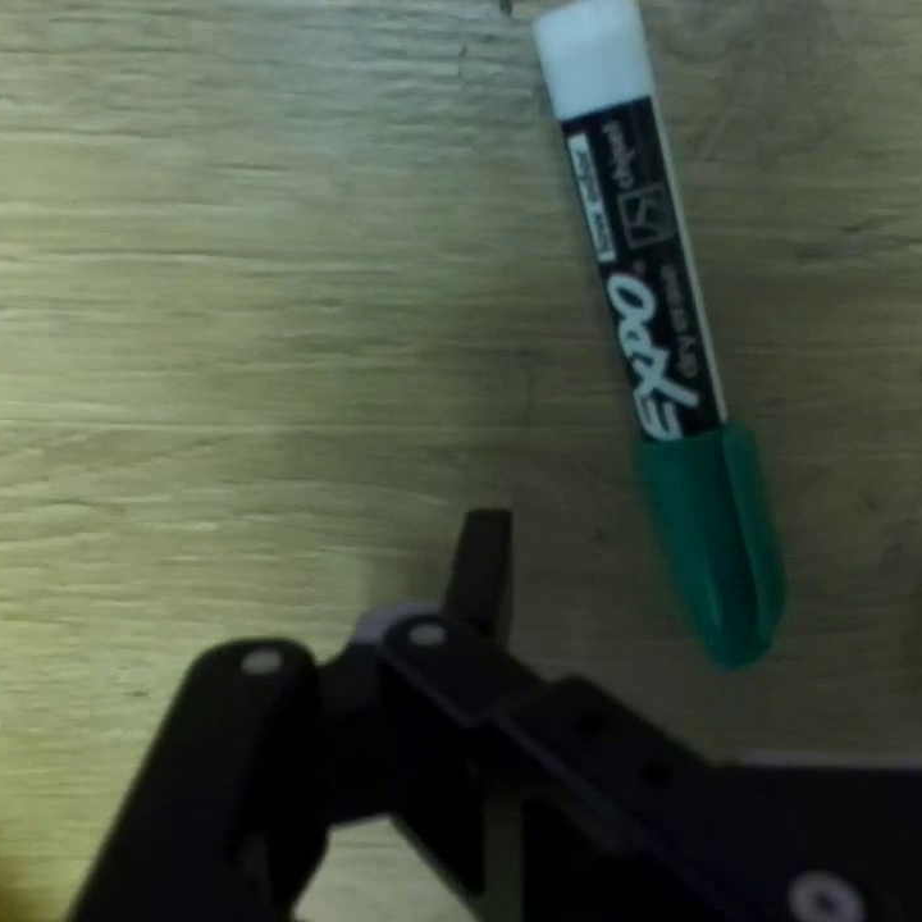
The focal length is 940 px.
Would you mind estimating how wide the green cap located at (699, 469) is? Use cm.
2.3 cm
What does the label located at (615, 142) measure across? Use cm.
1.7 cm
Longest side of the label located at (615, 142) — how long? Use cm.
6.1 cm
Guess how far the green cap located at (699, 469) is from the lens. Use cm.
18.4 cm
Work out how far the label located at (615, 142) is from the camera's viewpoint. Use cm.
16.6 cm
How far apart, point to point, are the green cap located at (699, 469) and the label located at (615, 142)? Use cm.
6.3 cm
